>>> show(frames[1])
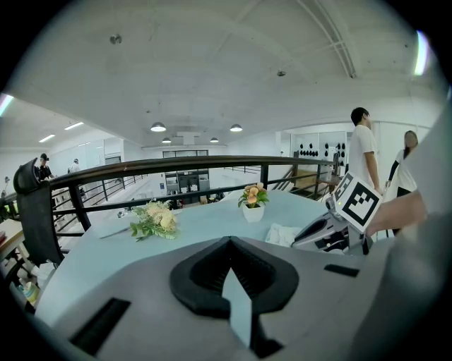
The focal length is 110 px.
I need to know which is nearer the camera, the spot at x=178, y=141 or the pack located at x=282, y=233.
the pack located at x=282, y=233

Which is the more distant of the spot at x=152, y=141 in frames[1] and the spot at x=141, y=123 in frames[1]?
the spot at x=152, y=141 in frames[1]

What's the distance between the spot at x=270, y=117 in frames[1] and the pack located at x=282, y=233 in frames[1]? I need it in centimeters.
434cm

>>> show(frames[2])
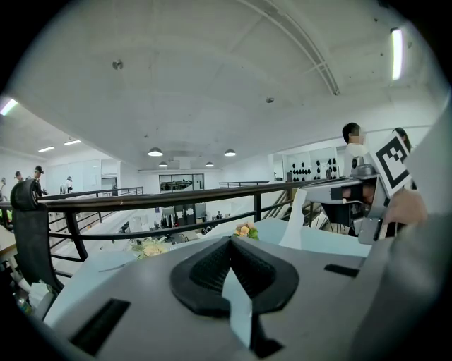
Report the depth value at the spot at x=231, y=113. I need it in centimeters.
330cm

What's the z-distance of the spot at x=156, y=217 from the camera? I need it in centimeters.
544cm

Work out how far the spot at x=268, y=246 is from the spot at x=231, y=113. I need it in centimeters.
402cm

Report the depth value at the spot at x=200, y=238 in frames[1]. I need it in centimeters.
31cm

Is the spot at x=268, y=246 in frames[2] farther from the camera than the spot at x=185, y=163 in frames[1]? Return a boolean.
false

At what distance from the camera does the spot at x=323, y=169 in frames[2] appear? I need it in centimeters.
347cm

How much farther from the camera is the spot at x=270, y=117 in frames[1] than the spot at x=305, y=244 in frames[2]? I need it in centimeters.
305cm

